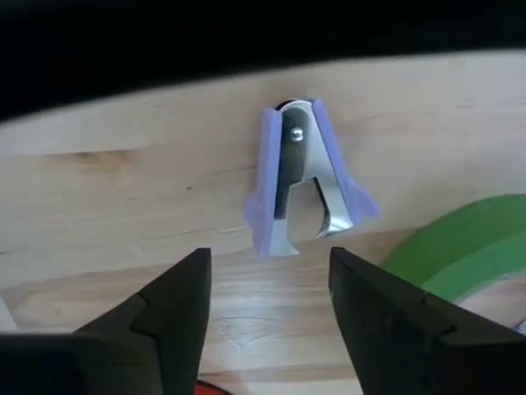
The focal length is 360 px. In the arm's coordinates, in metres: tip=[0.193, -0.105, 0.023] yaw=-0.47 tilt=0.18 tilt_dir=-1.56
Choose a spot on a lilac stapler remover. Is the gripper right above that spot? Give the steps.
Lilac stapler remover: pixel (299, 154)
Where the gripper would land: (263, 223)
Gap right in the image ≈ 0.013 m
Gap up in the image ≈ 0.025 m
Image right, in the arm's axes = (cos(yaw), sin(yaw)) = (cos(-0.47), sin(-0.47)) = (0.892, -0.453)
Image up, in the arm's axes = (-sin(yaw), cos(yaw)) = (0.453, 0.892)
Move = gap right × image right + gap up × image up = 0.013 × (0.892, -0.453) + 0.025 × (0.453, 0.892) = (0.023, 0.016) m
Target = tip + move = (0.193, -0.105) + (0.023, 0.016) = (0.216, -0.089) m
Length of the move = √(0.023² + 0.016²) = 0.028 m
Lined up (within 0.02 m)? 0.028 ≥ 0.02, so no
